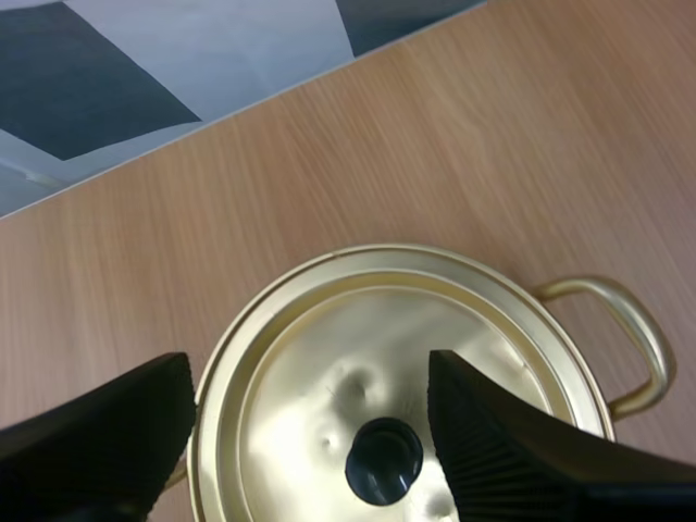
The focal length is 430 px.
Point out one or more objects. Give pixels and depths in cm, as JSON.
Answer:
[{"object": "lid", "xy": [326, 359], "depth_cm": 19.7}]

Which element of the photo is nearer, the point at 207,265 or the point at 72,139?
the point at 207,265

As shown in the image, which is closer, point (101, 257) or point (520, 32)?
point (520, 32)

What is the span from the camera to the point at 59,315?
31.0 cm

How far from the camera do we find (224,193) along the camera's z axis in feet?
0.997

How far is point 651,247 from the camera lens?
0.234 metres

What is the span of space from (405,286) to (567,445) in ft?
0.413

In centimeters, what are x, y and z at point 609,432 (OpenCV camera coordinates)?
(9.6, 6.5, 15.8)

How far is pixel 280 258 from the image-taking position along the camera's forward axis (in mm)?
284

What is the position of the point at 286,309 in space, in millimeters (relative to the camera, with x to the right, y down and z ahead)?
(-32, 23, 198)

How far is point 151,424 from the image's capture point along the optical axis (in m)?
0.096

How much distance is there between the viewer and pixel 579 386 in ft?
0.541

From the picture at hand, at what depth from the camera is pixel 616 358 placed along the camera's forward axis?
22.6cm

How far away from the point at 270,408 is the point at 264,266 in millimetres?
110

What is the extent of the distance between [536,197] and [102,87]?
1.027 feet

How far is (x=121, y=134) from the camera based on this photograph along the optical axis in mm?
363

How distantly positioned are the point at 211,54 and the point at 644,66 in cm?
27.9
